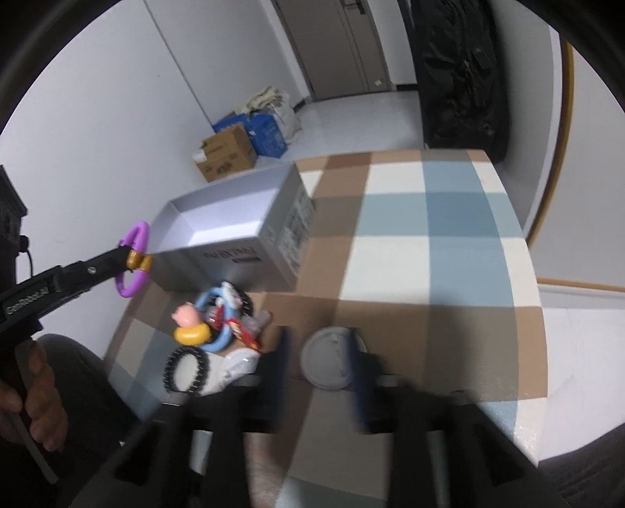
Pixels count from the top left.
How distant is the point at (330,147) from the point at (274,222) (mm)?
It's about 1289 millimeters.
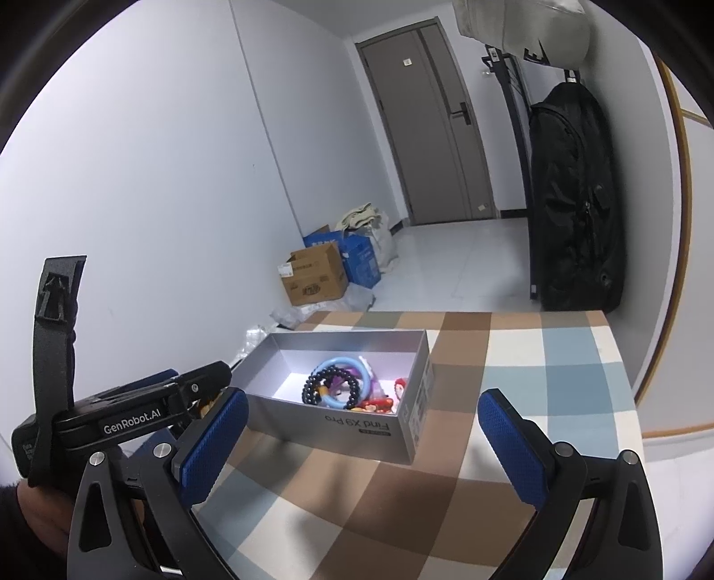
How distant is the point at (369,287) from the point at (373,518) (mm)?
It's about 1388 millimeters.
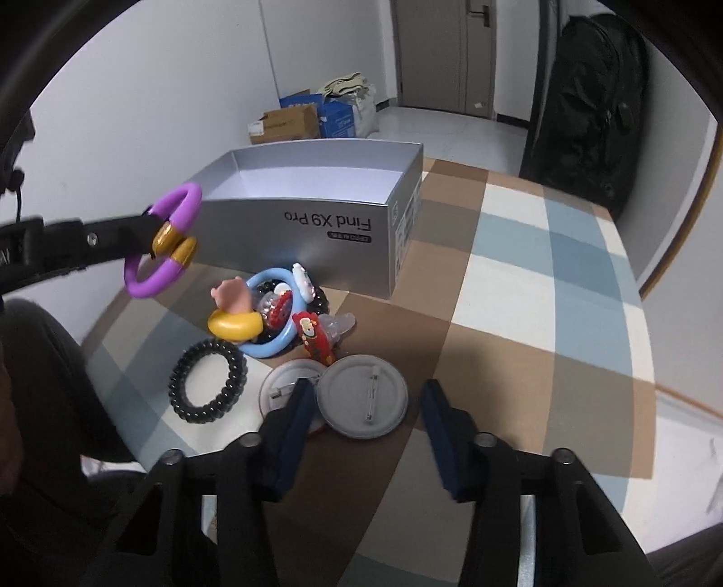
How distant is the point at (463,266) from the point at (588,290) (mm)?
It's about 97 millimeters.
